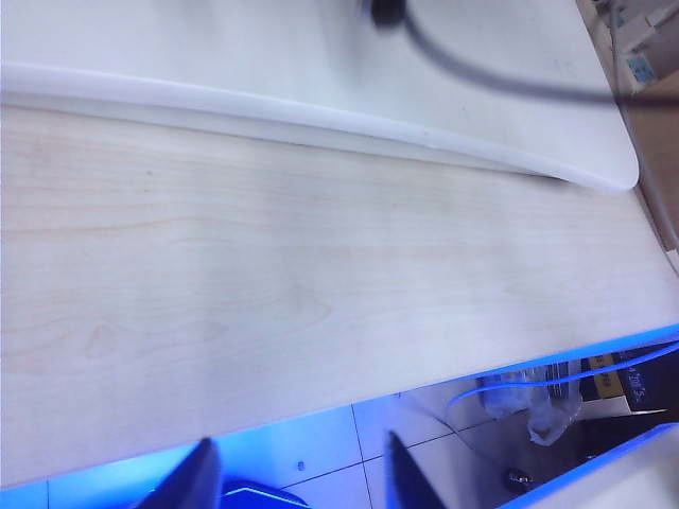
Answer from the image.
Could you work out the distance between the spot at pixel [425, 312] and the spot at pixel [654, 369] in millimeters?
About 1234 millimeters.
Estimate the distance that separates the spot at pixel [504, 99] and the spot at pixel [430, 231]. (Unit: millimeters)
Approximately 119 millimeters.
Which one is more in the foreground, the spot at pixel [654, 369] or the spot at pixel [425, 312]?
The spot at pixel [425, 312] is closer.
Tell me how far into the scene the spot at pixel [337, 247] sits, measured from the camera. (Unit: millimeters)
Close to 311 millimeters.
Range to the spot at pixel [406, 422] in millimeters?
That's 1189 millimeters.
